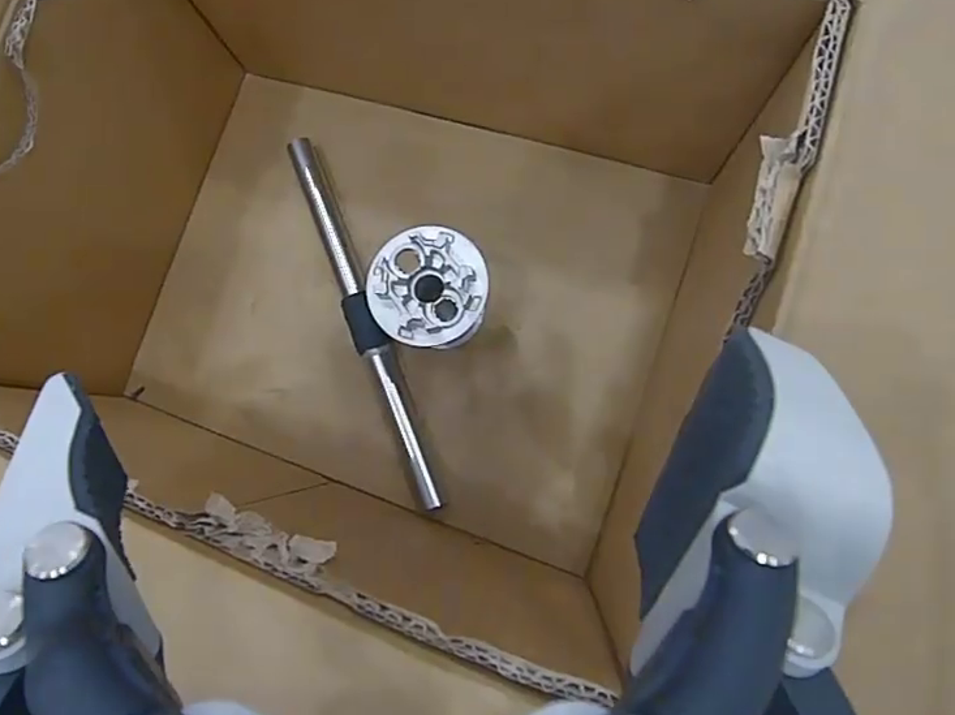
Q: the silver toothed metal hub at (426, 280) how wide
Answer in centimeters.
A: 5.7 cm.
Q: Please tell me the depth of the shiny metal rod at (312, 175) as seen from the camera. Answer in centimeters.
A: 36.8 cm.
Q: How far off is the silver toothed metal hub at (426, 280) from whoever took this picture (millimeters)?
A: 295 mm.
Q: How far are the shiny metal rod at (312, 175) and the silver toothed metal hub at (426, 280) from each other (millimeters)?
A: 117 mm.
